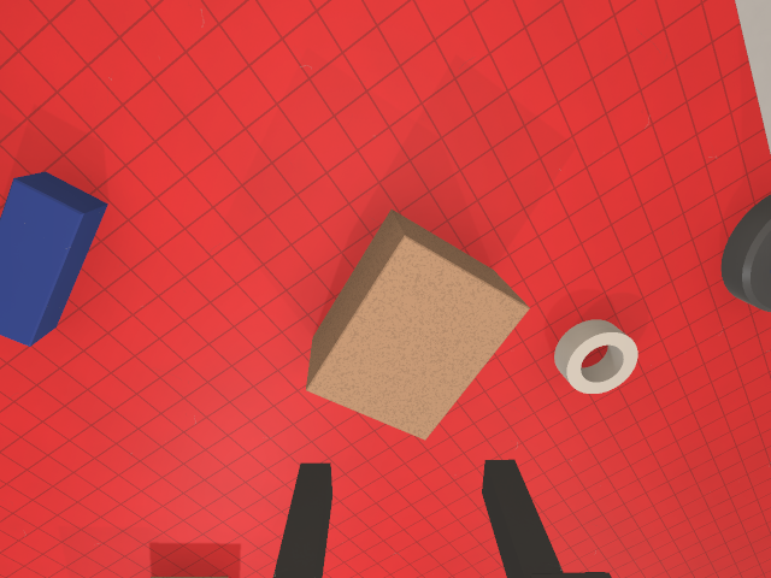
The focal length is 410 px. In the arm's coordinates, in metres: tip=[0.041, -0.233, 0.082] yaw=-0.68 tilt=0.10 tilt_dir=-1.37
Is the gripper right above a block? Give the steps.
Block: pixel (42, 252)
Where the gripper would land: (386, 359)
Error right in the picture ≈ -0.182 m
Error up in the picture ≈ 0.057 m
Picture right, in the arm's axes = (cos(yaw), sin(yaw)) = (cos(-0.68), sin(-0.68)) = (0.778, -0.629)
Picture up, in the arm's axes = (-sin(yaw), cos(yaw)) = (0.629, 0.778)
Move = error right × picture right + error up × picture up = -0.182 × (0.778, -0.629) + 0.057 × (0.629, 0.778) = (-0.106, 0.159) m
New position = tip + move = (0.041, -0.233) + (-0.106, 0.159) = (-0.065, -0.074) m
Length of the move = √((-0.106)² + 0.159²) = 0.191 m
Lined up (within 0.02 m)? 0.191 ≥ 0.02, so no
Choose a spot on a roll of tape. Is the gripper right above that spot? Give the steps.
Roll of tape: pixel (606, 366)
Where the gripper would land: (386, 359)
Error right in the picture ≈ 0.174 m
Error up in the picture ≈ -0.052 m
Picture right, in the arm's axes = (cos(yaw), sin(yaw)) = (cos(-0.68), sin(-0.68)) = (0.778, -0.629)
Picture up, in the arm's axes = (-sin(yaw), cos(yaw)) = (0.629, 0.778)
Move = error right × picture right + error up × picture up = 0.174 × (0.778, -0.629) + (-0.052) × (0.629, 0.778) = (0.103, -0.150) m
New position = tip + move = (0.041, -0.233) + (0.103, -0.150) = (0.144, -0.383) m
Length of the move = √(0.103² + (-0.150)²) = 0.182 m
Lined up (within 0.02 m)? 0.182 ≥ 0.02, so no
